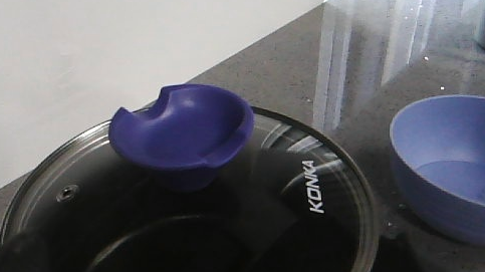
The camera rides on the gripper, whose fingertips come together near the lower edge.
The distance separating the blue bowl near <461, 149> from the fingertips is 15.9 inches.
